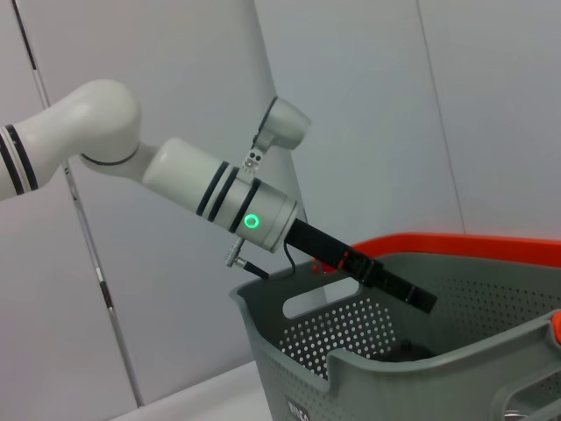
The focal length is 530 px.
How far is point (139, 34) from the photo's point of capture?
83.0cm

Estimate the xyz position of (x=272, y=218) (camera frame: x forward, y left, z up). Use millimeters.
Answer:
(496, 13, -6)

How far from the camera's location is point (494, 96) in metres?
0.531

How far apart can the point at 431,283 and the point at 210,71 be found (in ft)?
1.612

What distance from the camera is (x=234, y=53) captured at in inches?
35.21

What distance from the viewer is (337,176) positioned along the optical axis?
0.836 meters

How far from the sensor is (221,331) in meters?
0.899

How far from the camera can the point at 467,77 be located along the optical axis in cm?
55.6

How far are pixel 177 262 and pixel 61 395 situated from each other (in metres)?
0.258

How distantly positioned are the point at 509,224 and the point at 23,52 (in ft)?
2.252

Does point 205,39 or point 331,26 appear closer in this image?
point 331,26

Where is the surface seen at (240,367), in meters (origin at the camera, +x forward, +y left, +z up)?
(0.884, 0.075, -0.256)

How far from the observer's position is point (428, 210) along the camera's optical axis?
668mm

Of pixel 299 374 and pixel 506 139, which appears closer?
pixel 299 374

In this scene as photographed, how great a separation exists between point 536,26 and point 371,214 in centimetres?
36.7

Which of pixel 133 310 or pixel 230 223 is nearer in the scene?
pixel 230 223

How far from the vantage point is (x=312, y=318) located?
0.683 m
